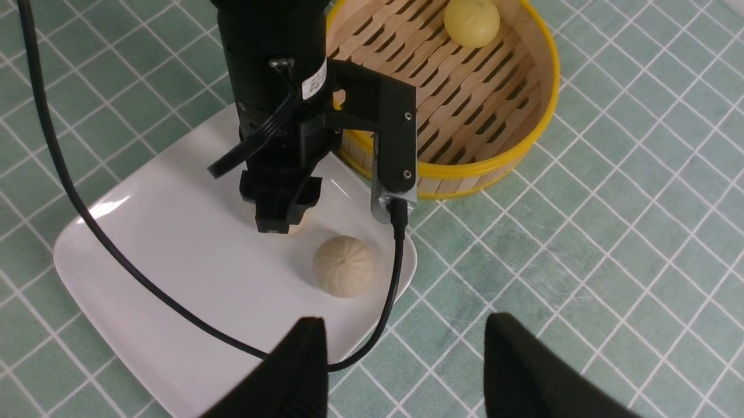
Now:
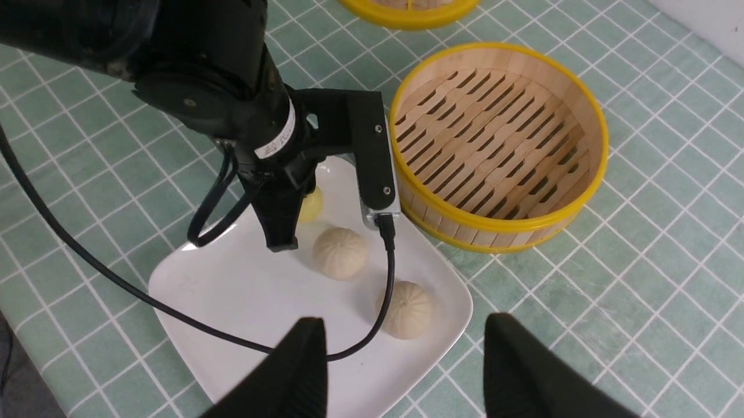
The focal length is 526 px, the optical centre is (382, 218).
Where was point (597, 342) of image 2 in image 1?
[546, 287]
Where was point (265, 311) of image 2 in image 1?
[191, 275]
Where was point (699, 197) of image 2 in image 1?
[654, 129]
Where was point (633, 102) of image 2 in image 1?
[587, 26]
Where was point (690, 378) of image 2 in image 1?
[639, 319]
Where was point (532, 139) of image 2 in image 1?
[479, 72]
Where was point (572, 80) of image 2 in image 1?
[522, 3]
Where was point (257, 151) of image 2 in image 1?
moved
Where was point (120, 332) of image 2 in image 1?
[27, 307]
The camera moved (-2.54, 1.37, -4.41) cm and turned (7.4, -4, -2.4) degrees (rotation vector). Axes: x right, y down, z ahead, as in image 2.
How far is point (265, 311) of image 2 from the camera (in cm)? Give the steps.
Same point in image 1: (191, 275)
Lens distortion: small
With the camera's turn undone = (191, 275) rotated by (-7.4, 4, 2.4) degrees = (224, 336)
Shift in x = 224 - 265 = -41 px
Pixels from centre = 224 - 382 = -158 px
Depth = (focal length · move right - pixels from centre · move ahead) / shift = (526 · (-2.54) - (-158) · (-4.41)) / (-41) = (-1336.04 - 696.78) / (-41) = -2032.82 / (-41) = 49.6 cm
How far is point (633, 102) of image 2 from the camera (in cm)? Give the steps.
Same point in image 1: (587, 26)
Lens distortion: small
With the camera's turn undone = (587, 26) rotated by (-7.4, 4, 2.4) degrees = (629, 105)
Shift in x = 629 - 633 = -4 px, too small to triangulate
Depth ≈ 64.1 cm
